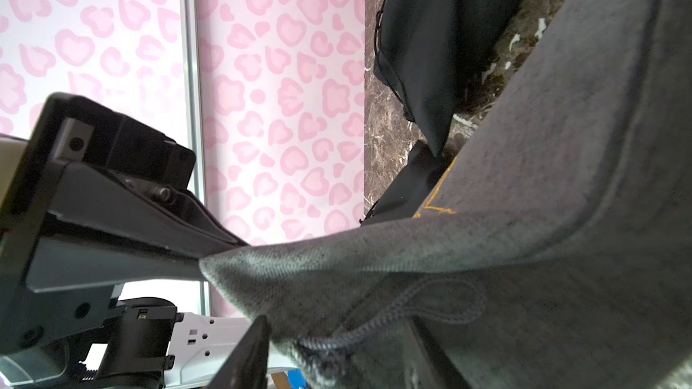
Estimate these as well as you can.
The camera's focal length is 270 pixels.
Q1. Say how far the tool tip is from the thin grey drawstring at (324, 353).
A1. 0.9 centimeters.

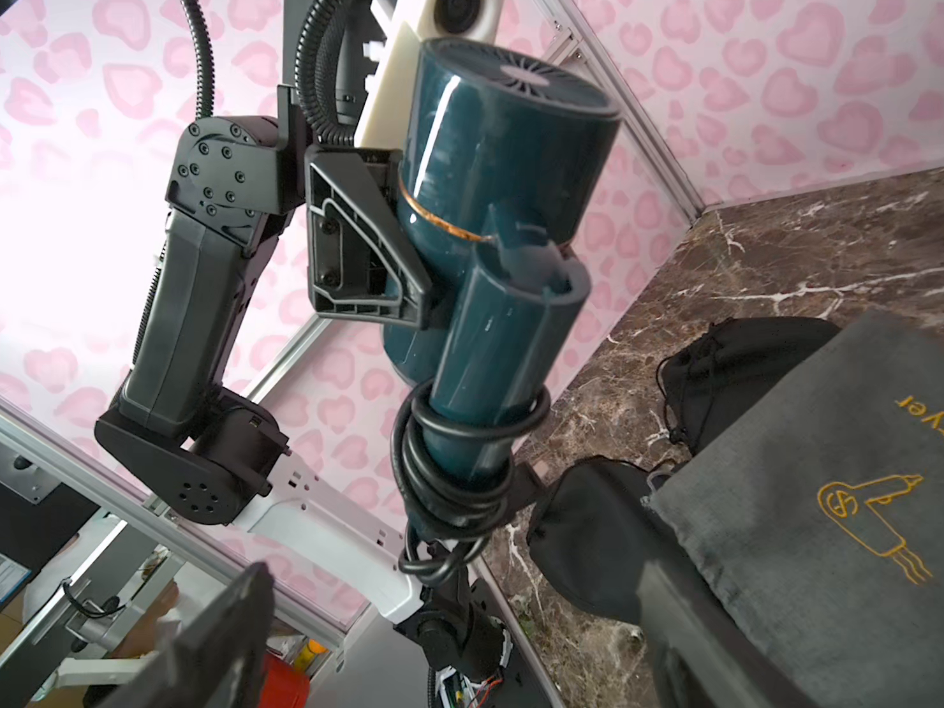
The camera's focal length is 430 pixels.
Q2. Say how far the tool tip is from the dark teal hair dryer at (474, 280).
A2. 6.7 centimeters.

